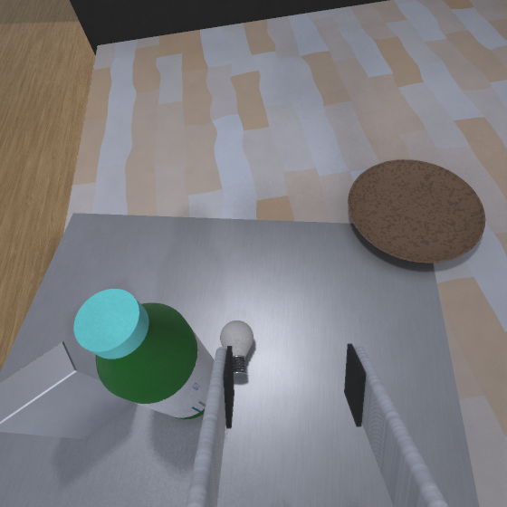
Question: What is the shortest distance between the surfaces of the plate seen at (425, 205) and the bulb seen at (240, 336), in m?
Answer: 0.14

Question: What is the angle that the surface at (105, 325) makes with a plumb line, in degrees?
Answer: 90

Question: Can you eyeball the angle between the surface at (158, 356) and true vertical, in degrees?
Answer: 25

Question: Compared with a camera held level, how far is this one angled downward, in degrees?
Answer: 59

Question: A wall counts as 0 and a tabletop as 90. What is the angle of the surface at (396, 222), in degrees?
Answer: 90

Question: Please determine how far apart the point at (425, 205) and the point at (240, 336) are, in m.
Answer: 0.24

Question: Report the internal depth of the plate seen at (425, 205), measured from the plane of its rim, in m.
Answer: 0.01

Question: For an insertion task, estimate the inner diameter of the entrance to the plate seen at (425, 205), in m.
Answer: 0.13

